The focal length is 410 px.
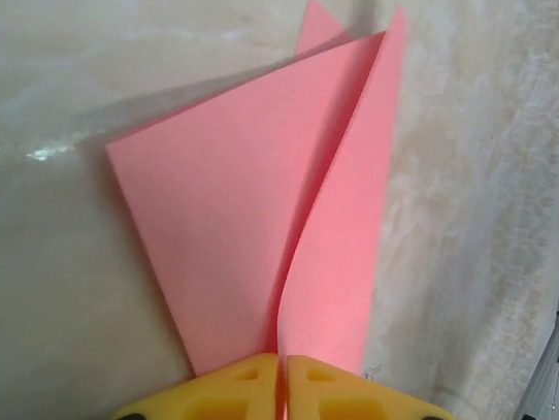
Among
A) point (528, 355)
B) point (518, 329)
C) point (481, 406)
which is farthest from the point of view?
point (528, 355)

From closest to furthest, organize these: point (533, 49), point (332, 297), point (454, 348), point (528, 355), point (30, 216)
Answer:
point (30, 216) → point (332, 297) → point (454, 348) → point (533, 49) → point (528, 355)

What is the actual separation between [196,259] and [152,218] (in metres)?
0.012

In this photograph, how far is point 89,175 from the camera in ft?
0.199

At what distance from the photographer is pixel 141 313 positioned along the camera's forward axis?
70 millimetres

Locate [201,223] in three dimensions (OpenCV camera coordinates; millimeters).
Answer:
(-14, 3, 75)

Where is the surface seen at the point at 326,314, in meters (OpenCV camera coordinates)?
(0.013, 0.028, 0.108)

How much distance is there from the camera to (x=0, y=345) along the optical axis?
2.16 inches

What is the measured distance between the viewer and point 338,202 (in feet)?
0.342

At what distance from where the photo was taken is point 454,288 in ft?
0.622

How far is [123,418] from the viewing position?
0.204 feet

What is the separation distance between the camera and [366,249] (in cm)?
11.8

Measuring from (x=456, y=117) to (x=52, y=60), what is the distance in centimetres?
14.7

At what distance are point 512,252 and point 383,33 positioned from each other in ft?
0.711

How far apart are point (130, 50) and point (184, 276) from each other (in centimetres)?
3.8

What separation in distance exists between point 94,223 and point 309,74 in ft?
0.182

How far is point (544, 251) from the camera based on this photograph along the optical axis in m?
0.358

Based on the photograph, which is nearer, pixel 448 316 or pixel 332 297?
pixel 332 297

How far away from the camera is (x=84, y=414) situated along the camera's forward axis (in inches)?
2.55

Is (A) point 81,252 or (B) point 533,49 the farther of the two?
(B) point 533,49

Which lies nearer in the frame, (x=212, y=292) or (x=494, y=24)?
(x=212, y=292)

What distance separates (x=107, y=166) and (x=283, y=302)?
5.0 centimetres

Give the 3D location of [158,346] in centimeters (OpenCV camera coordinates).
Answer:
(-2.2, 2.5, 7.4)
